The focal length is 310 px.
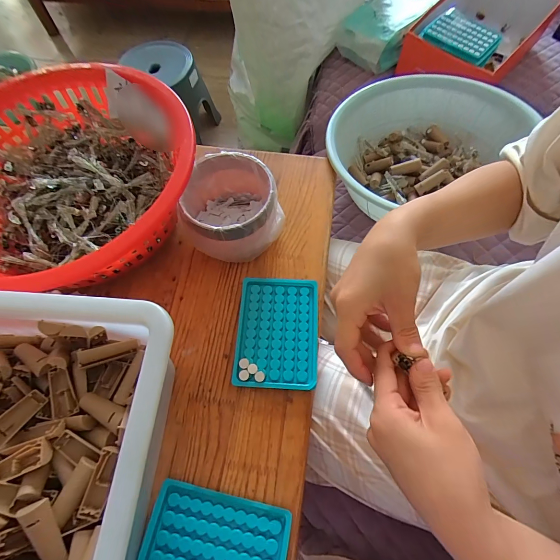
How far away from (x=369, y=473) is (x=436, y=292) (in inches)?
9.16

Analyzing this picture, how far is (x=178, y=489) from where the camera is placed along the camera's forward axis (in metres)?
0.31

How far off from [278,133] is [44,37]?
1764 mm

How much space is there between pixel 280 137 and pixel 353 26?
1.184 feet

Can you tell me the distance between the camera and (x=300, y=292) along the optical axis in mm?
394

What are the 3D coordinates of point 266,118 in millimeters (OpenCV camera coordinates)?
(-39, -461, 885)

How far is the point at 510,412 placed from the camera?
0.28 metres

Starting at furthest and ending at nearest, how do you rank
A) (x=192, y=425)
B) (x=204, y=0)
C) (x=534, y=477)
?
(x=204, y=0) → (x=192, y=425) → (x=534, y=477)

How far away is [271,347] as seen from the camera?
0.37 meters

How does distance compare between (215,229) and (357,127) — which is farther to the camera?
(357,127)

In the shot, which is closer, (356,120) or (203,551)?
(203,551)

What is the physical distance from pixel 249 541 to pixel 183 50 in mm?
1306

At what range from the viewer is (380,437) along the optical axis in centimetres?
21.4

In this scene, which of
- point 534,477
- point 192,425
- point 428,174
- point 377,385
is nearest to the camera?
point 377,385

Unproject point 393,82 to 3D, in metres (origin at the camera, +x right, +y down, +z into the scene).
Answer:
(0.201, -0.349, 0.549)

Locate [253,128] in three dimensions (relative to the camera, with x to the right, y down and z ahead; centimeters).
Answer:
(-8.4, -48.8, 100.1)

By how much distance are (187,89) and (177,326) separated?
39.85 inches

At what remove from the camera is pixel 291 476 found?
32.0cm

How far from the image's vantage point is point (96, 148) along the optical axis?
1.388ft

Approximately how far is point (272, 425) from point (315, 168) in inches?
14.57

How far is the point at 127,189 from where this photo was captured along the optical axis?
0.40 metres

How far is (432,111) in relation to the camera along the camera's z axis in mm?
573

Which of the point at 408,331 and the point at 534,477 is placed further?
the point at 534,477
